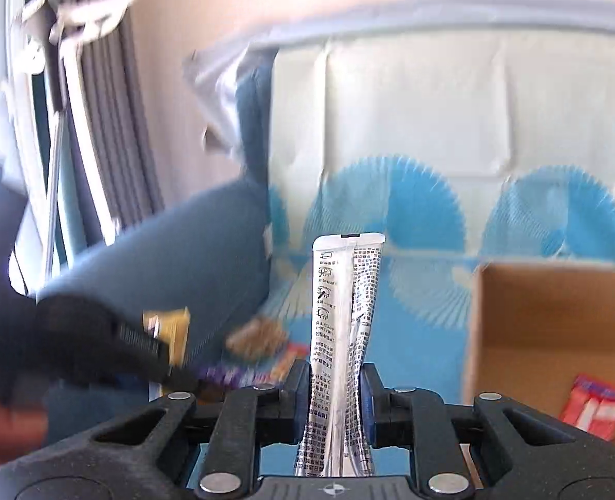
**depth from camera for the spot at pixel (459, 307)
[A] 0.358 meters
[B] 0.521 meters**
B

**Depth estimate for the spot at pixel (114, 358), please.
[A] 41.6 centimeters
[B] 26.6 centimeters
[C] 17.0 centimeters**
C

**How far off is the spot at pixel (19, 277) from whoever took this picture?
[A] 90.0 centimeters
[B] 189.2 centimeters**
A

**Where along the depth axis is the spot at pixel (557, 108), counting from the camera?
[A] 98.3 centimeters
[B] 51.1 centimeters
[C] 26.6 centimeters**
B

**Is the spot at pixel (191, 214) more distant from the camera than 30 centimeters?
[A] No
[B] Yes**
B

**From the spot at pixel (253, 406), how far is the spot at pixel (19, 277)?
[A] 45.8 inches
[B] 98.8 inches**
A

